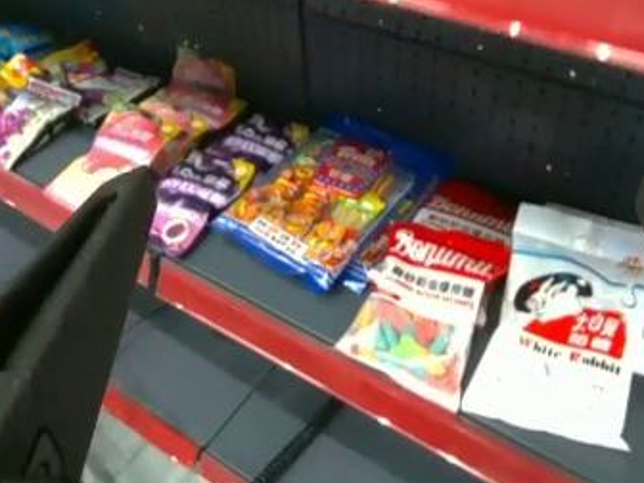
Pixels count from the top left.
Prompt: From this vantage point, how far off is the spot at pixel (73, 192)?
(A) 1.72 meters
(B) 0.79 meters
Response: B

Prompt: Is it the case that the spot at pixel (593, 0) is closer to the camera than the spot at pixel (353, 416)?
(A) Yes
(B) No
Response: A

Prompt: Are the camera and the spot at pixel (0, 204) separated by more than 2 meters?
(A) Yes
(B) No
Response: B

Prompt: The spot at pixel (255, 127) vs the spot at pixel (522, 144): how much deeper into the scene is the first?
(A) 0.14 meters
(B) 0.24 meters
Response: A

